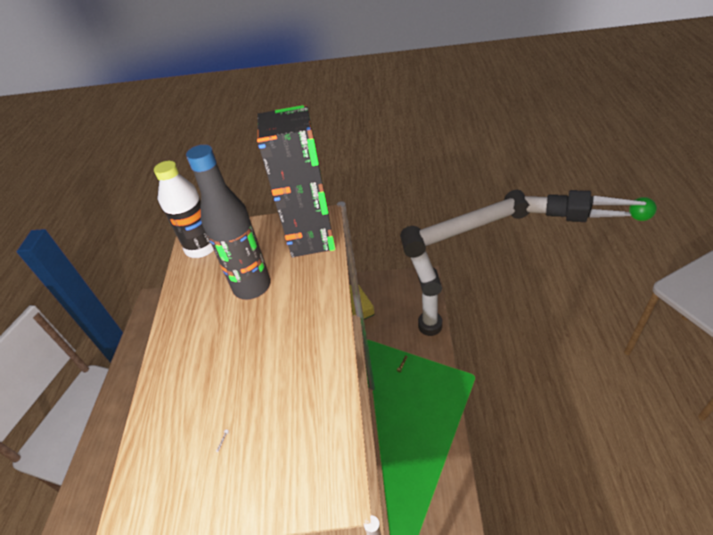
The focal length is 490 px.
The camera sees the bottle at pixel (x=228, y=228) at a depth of 61.7cm.
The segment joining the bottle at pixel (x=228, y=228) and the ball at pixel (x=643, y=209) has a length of 97.4cm.
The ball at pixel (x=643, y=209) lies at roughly 112.9cm from the camera.
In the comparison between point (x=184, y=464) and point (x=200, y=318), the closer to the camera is point (x=184, y=464).
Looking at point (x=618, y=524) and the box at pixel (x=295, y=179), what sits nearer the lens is the box at pixel (x=295, y=179).
